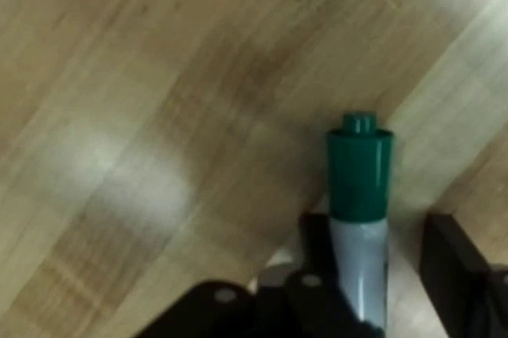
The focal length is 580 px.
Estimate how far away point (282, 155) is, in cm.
16.7
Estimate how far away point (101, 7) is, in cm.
15.5
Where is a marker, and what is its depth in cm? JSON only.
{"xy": [358, 142], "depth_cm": 14.6}
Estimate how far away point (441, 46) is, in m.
0.159
